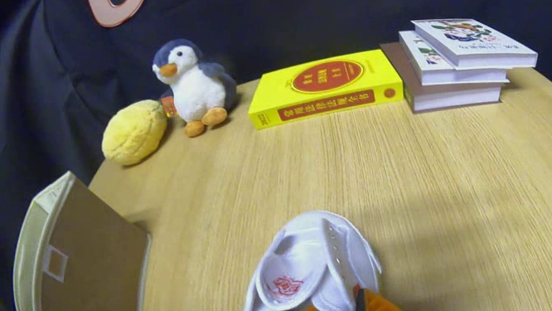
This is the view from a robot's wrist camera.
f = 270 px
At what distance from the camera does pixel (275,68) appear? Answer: 28.6 in
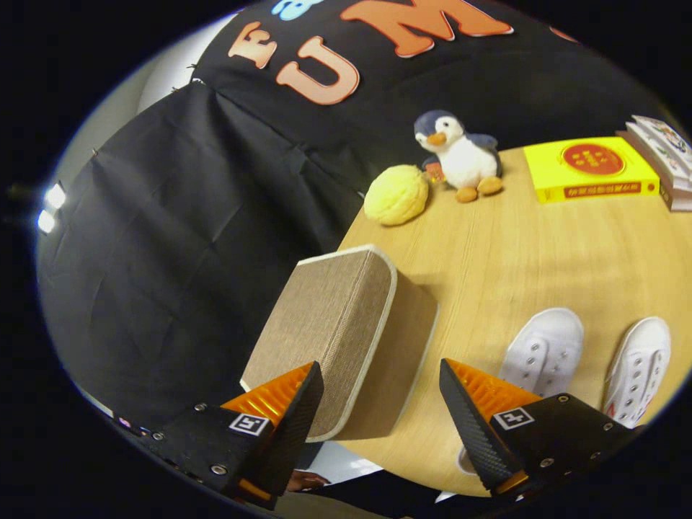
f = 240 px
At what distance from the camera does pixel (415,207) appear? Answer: 19.9 in
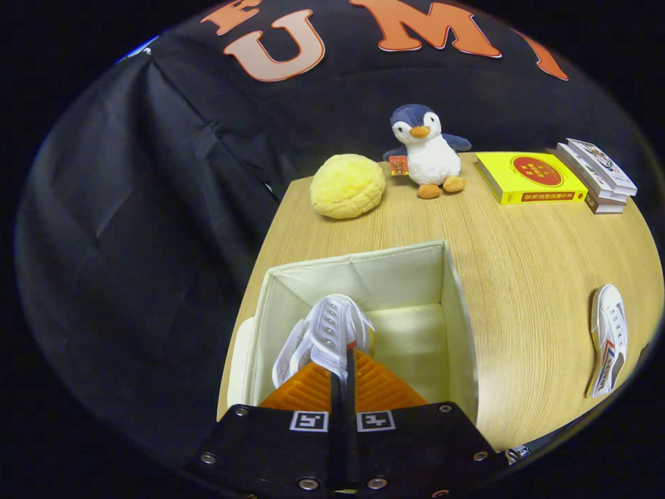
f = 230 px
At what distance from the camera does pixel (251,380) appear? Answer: 6.9 in
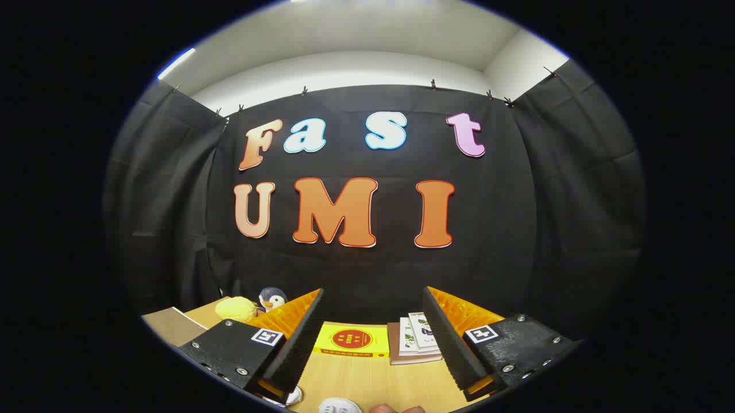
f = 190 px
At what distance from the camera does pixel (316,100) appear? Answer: 31.4 in
